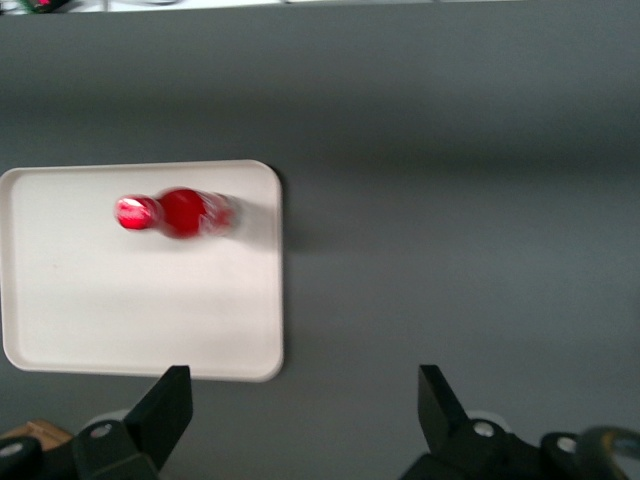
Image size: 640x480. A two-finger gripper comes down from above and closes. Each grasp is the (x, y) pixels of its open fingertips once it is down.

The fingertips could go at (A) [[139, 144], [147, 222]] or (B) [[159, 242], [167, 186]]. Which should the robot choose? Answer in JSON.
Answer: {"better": "B", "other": "finger_hits_object"}

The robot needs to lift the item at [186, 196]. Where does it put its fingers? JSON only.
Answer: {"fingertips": [[164, 184], [164, 242]]}

